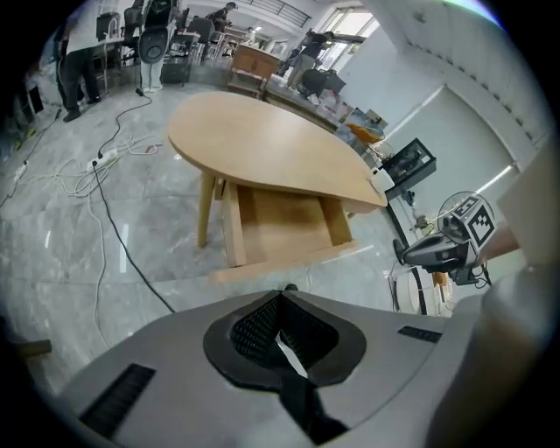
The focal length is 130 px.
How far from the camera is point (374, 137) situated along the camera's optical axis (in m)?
1.665

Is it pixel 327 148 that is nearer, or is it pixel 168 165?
pixel 327 148

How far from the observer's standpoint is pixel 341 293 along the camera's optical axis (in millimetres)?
823

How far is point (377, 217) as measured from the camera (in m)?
1.750

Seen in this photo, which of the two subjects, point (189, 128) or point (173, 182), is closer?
point (189, 128)

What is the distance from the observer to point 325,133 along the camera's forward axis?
25.41 inches

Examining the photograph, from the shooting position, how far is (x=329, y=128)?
8.704 ft

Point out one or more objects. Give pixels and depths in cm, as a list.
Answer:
- light wooden coffee table [271,149]: 32.6 cm

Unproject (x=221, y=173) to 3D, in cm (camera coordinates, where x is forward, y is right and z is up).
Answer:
(22.3, -10.7, 8.8)

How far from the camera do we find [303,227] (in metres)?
0.397

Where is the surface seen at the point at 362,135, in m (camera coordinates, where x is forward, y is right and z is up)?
(1.642, 1.272, 1.342)

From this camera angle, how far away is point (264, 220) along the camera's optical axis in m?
0.347

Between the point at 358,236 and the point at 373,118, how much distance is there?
2922mm

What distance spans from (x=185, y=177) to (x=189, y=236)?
1.275ft

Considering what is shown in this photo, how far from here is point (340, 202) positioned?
0.420 m

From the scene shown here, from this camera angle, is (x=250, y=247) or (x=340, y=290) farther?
(x=340, y=290)

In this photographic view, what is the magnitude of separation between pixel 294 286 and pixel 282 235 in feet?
1.312

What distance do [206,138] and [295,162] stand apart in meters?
0.230
